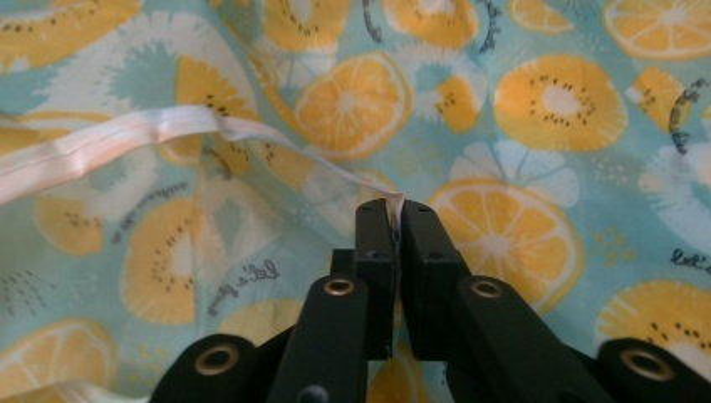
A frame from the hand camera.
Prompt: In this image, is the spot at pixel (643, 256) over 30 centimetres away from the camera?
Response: No

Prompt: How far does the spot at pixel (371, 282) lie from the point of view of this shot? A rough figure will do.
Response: About 8 centimetres

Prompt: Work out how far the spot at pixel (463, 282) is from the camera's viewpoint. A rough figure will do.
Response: About 7 centimetres

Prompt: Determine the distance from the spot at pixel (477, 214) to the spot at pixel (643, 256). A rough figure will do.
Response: About 5 centimetres

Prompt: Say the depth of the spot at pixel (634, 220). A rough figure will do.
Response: About 12 centimetres

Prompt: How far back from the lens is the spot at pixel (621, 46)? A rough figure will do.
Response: About 15 centimetres

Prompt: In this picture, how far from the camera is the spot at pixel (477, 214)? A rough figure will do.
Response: About 12 centimetres

